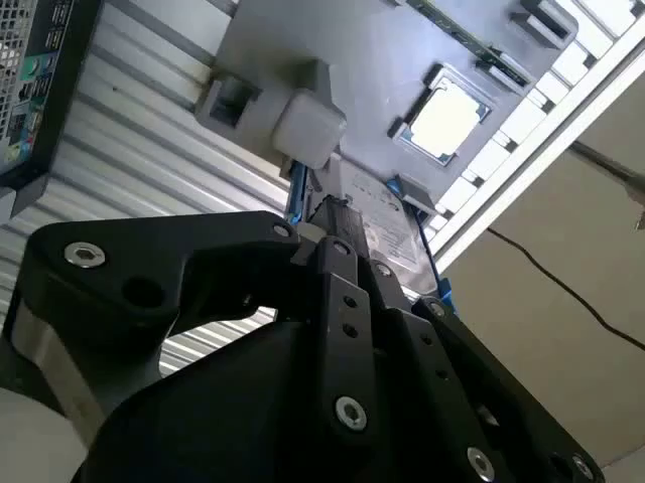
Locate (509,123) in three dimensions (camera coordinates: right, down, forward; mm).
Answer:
(153, -95, 323)

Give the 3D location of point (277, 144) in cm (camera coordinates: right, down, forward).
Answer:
(-2.0, -4.5, 18.7)

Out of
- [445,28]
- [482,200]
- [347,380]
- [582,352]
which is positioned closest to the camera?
[347,380]

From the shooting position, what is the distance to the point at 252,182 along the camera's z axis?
0.352 meters

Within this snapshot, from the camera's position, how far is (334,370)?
72mm

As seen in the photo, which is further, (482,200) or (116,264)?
(482,200)

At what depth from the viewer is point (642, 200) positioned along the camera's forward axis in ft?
1.559

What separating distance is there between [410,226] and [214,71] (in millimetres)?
189

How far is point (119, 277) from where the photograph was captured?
0.072 m

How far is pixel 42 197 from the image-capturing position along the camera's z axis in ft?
1.174

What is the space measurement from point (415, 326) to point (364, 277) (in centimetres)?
2.9

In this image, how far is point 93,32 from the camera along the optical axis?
289mm

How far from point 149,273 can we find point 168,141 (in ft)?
0.940

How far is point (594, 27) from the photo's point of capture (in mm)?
286

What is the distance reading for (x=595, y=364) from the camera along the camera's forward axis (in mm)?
1747

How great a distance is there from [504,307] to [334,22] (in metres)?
1.505

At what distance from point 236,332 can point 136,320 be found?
401mm

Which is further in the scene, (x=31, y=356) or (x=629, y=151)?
(x=629, y=151)

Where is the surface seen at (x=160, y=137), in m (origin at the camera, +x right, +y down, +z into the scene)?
(-0.133, -0.085, 0.330)

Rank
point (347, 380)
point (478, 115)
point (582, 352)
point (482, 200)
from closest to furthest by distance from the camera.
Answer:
point (347, 380) < point (478, 115) < point (482, 200) < point (582, 352)

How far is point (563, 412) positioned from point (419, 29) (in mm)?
2235

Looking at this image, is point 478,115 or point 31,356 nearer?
point 31,356

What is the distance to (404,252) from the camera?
10.08 inches
